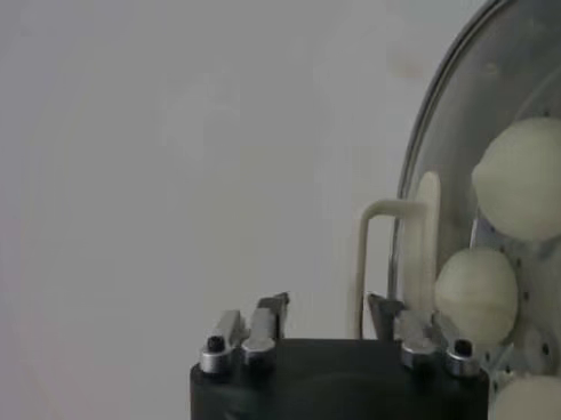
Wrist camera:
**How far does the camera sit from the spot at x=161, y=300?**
about 51.0cm

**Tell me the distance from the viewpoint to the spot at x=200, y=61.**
about 56.0cm

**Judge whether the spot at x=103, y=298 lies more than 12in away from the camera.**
yes

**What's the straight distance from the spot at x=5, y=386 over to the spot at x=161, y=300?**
about 21.9cm

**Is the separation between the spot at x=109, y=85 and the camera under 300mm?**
no

